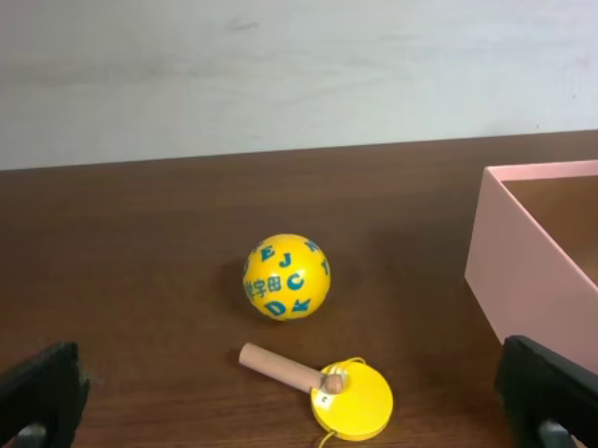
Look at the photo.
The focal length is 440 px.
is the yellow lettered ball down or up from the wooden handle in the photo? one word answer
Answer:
Up
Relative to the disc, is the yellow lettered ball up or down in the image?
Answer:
Up
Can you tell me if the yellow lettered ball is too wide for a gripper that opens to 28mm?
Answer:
Yes
